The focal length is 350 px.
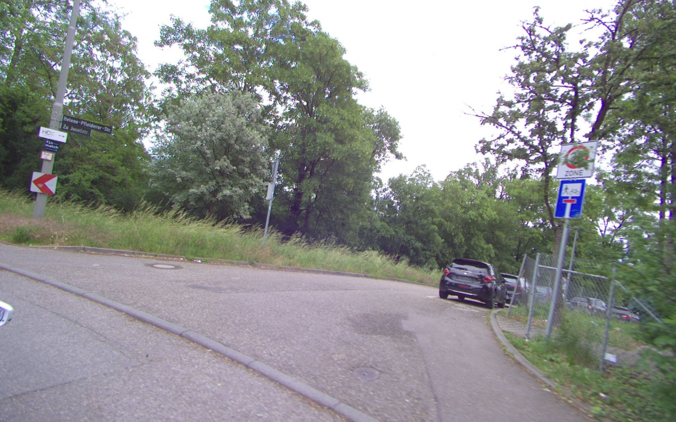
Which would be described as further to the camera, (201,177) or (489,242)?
(489,242)

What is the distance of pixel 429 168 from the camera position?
202 feet

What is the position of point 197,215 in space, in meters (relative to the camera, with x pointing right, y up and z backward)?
(-8.64, 0.30, -21.13)

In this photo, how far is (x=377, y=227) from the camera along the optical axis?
32187 millimetres

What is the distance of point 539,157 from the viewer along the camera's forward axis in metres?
9.04

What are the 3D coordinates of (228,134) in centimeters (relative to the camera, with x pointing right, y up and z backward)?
(-450, 337, -1407)

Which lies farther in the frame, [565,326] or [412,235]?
[412,235]

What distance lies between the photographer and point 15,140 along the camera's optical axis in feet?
53.4

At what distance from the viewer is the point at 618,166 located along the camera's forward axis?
20583 mm

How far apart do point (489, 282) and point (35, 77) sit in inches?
760

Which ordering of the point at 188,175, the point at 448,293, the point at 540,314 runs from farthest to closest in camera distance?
the point at 188,175 > the point at 448,293 > the point at 540,314

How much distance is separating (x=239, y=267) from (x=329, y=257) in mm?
4519

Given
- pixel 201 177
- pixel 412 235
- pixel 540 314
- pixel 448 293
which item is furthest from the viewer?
pixel 412 235

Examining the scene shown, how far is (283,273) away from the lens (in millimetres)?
10450

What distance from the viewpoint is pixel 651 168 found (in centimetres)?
2048

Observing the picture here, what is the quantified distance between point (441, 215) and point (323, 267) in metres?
27.0

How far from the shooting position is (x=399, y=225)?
41.4m

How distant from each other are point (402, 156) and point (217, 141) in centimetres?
3970

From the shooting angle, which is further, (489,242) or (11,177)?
(489,242)

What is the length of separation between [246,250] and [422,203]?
25964mm

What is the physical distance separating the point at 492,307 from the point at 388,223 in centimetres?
2408

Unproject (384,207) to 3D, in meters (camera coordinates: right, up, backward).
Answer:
(4.49, 1.28, -34.81)

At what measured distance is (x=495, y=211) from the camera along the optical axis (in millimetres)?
40887
